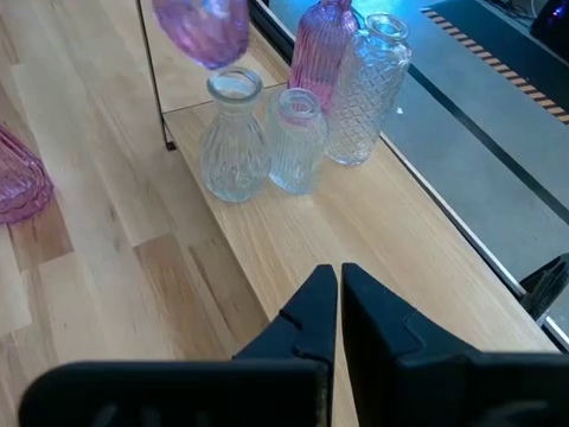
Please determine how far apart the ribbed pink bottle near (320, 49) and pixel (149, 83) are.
about 23.5 cm

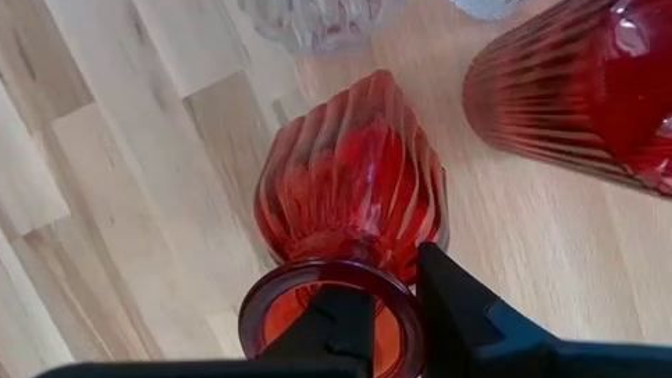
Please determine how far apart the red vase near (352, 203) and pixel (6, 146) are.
about 24.2 cm

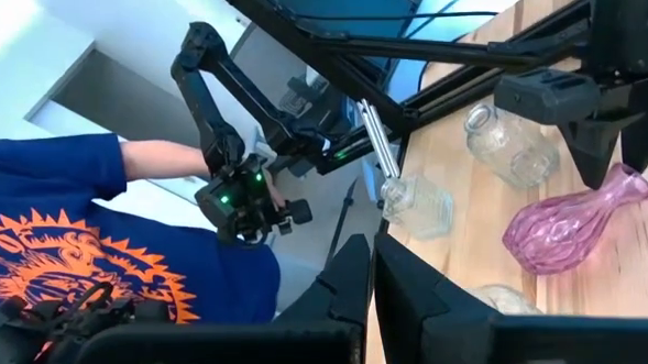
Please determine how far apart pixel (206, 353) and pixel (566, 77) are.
about 25.1 cm

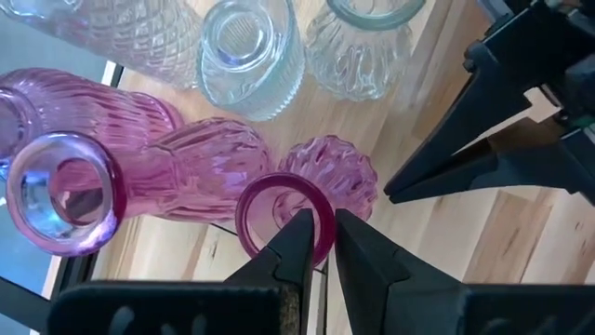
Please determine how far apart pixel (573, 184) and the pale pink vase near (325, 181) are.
about 9.2 cm

